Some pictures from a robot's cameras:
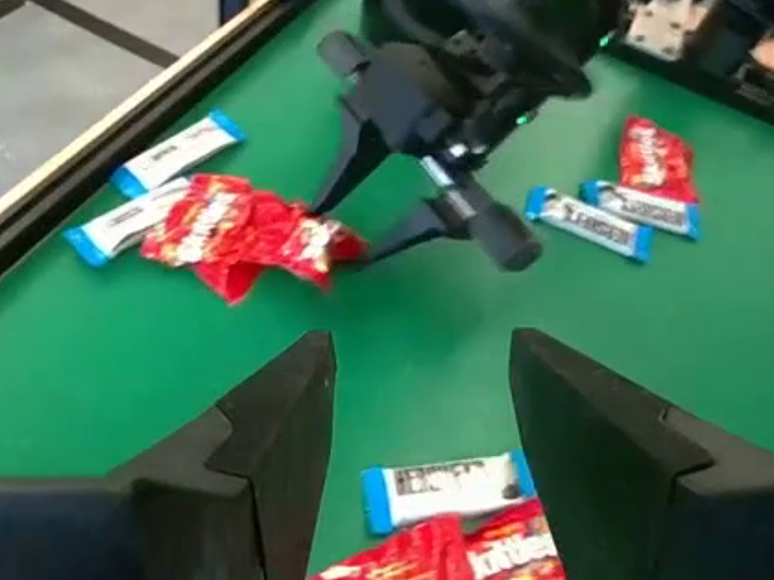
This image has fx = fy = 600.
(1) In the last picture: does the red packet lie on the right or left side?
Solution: right
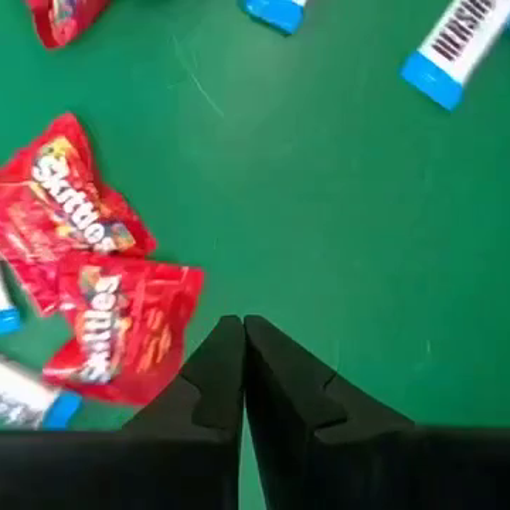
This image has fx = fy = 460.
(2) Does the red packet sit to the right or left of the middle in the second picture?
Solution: left
